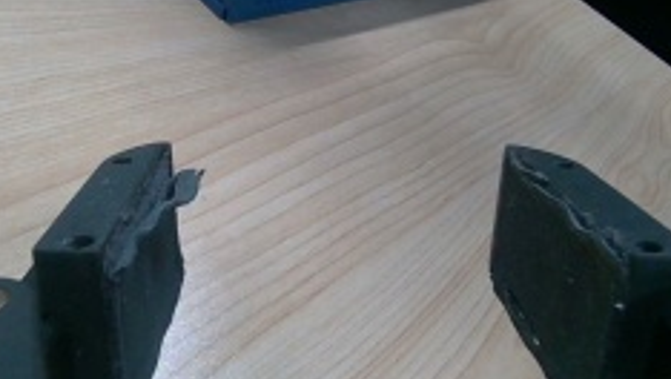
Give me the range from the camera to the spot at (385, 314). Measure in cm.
I'd say 20.6 cm.
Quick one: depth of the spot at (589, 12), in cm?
It's roughly 49.9 cm from the lens.
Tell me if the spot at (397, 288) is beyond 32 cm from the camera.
No
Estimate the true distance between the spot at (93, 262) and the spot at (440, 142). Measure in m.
Just about 0.231 m.
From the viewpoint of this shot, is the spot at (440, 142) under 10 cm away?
No
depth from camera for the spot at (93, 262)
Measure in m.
Looks like 0.073 m.
